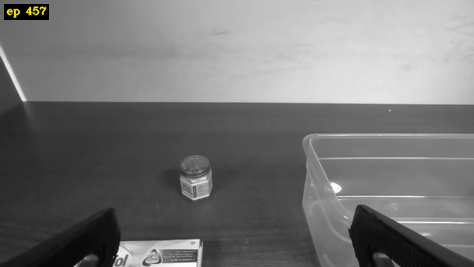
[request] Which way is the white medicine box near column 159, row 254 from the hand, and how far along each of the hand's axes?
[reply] left: 7.4cm, down: 13.1cm and forward: 8.3cm
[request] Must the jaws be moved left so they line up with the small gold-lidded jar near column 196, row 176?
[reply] yes
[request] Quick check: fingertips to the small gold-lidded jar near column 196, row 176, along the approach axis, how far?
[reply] 19.1cm
